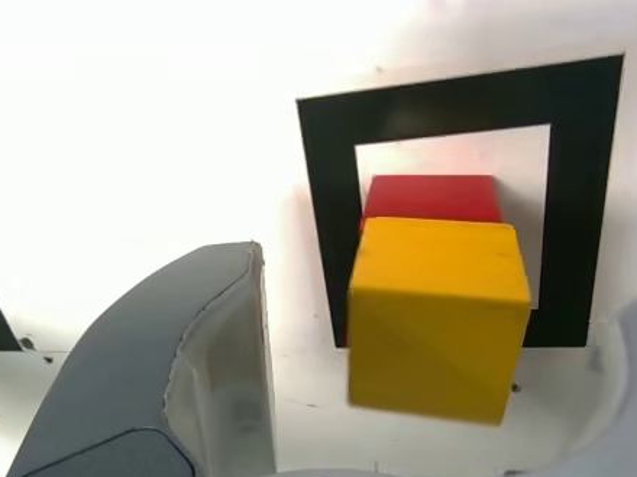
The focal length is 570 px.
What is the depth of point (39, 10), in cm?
19.8
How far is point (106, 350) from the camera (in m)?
0.090
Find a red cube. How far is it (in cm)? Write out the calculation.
Position in the image: (429, 198)
Edge pixels: (366, 198), (498, 198)
Apparent size = 498 - 366 = 132 px
Real size ~ 4.0 cm
Depth = focal length * real size / apparent size = 570 * 4.0 / 132 = 17.3 cm
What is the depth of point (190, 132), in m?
0.209
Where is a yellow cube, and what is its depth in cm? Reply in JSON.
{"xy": [435, 317], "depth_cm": 13.7}
